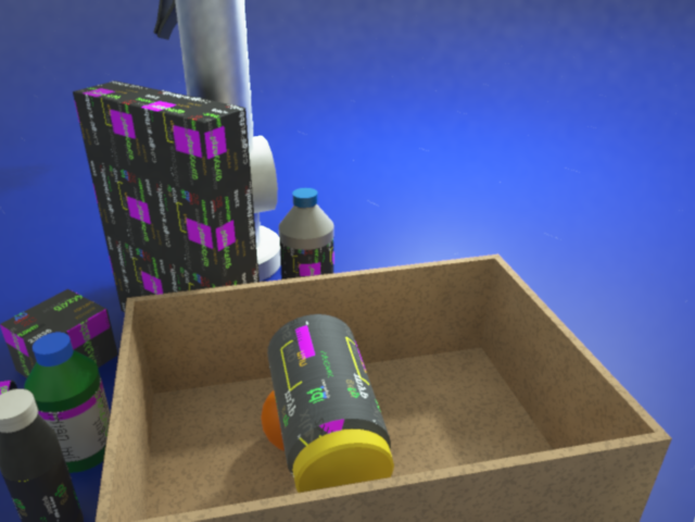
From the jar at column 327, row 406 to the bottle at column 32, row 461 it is 218 millimetres.
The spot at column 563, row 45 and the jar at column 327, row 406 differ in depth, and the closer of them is the jar at column 327, row 406.
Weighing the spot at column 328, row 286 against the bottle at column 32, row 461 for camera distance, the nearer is the bottle at column 32, row 461.
